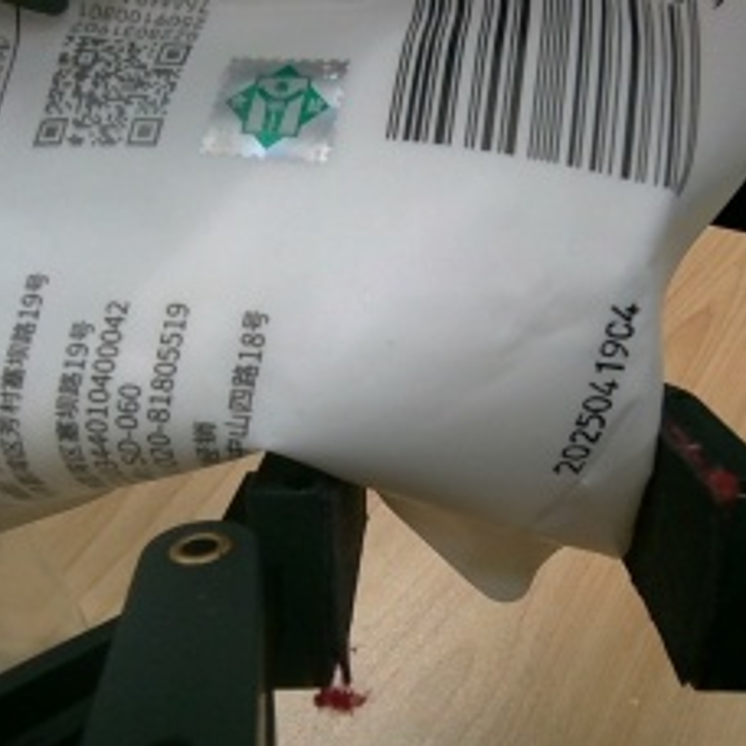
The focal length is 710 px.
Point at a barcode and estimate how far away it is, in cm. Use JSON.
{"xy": [548, 80], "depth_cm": 7.3}
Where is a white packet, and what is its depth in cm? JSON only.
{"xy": [430, 178], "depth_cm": 7.4}
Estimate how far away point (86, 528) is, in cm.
21.3
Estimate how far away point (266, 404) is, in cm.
7.3
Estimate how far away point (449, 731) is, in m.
0.161
